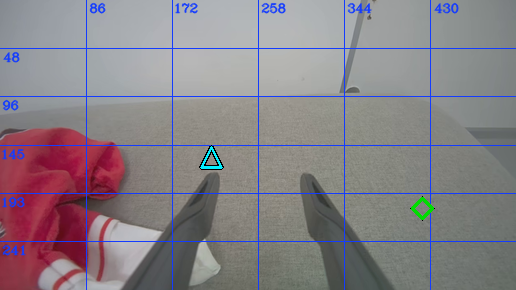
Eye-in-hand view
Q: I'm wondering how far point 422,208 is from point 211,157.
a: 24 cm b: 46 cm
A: a
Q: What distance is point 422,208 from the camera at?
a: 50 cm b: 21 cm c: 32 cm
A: b
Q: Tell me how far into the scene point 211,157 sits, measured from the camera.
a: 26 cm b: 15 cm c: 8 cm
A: a
